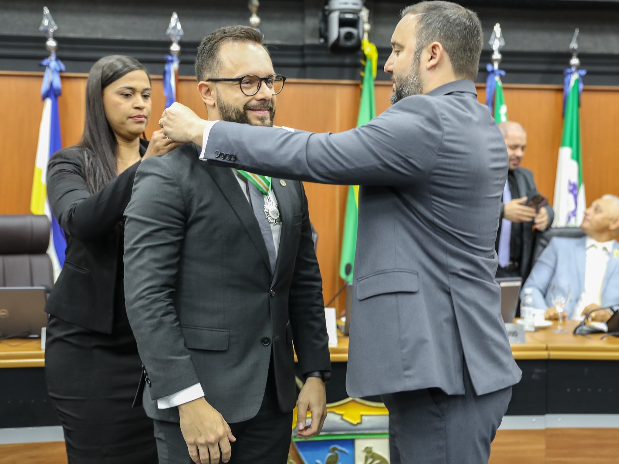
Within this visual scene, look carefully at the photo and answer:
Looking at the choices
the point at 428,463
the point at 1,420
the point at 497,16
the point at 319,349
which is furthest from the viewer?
the point at 497,16

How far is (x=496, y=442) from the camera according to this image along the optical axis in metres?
2.57

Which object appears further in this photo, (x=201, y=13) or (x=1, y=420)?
(x=201, y=13)

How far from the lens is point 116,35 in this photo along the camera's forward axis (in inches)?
209

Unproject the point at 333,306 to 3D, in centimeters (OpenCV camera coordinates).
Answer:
(21, 63, 554)

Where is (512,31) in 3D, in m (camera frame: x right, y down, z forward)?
(1.81, -1.78, 5.82)

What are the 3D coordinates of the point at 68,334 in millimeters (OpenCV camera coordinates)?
(-677, 287, 1807)

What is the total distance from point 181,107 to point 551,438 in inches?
80.2

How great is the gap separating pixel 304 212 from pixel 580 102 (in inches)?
191

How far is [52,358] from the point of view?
182 cm

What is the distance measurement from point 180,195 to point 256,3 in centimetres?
416

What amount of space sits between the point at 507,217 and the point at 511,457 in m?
1.97

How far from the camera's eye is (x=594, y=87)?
5789 millimetres

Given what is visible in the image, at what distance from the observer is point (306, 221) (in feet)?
5.59

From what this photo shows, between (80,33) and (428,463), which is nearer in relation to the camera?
(428,463)

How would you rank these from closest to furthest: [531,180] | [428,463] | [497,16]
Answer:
1. [428,463]
2. [531,180]
3. [497,16]

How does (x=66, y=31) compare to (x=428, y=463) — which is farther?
(x=66, y=31)

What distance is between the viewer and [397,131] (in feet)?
4.37

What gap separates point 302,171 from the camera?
1.34 meters

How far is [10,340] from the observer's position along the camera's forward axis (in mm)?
2670

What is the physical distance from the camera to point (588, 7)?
5.85 m

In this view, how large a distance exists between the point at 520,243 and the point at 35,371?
10.9ft

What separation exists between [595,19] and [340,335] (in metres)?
4.56
